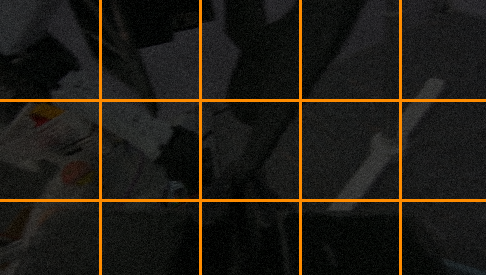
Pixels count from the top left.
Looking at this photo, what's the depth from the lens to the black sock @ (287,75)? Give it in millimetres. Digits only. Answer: 94
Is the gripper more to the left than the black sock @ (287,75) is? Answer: yes
